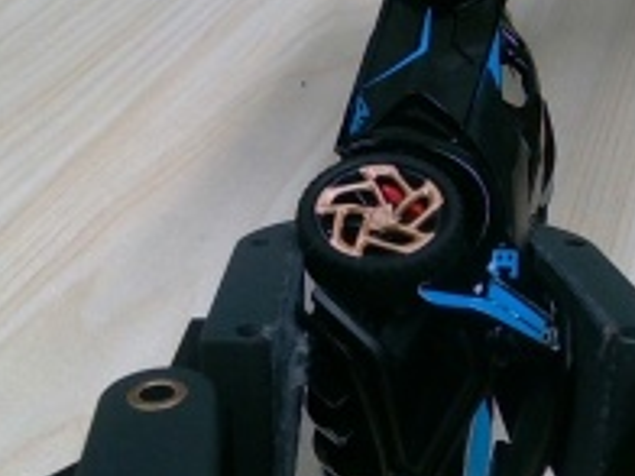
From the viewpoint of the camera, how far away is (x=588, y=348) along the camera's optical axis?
0.073 m

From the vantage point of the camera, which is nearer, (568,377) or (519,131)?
(568,377)

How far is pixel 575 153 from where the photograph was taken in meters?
0.192

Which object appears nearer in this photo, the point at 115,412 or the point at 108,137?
the point at 115,412

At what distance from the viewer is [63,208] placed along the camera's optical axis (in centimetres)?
18.7

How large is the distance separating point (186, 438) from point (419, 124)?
0.179 feet

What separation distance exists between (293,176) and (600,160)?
0.277 feet

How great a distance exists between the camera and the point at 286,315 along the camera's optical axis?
0.076 metres

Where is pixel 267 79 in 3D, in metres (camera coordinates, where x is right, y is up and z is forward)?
(-0.015, 0.050, 0.221)

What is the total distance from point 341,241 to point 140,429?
0.107 feet

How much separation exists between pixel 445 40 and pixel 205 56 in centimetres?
14.2

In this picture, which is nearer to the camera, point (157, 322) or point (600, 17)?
point (157, 322)

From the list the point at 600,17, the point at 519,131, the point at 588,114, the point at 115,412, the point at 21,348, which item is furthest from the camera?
the point at 600,17

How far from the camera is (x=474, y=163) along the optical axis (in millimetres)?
91

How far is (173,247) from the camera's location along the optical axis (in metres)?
0.177

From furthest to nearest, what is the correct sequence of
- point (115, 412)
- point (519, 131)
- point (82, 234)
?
1. point (82, 234)
2. point (519, 131)
3. point (115, 412)

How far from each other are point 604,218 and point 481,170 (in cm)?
10.0

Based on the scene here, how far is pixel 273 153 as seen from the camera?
0.649 feet

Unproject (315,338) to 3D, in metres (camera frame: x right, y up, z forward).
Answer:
(0.000, -0.012, 0.085)

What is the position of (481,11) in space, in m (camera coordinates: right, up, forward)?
(0.025, 0.035, 0.106)

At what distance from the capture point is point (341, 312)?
0.083 m

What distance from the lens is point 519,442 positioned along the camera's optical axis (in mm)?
82

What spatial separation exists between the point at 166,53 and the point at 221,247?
0.292 feet
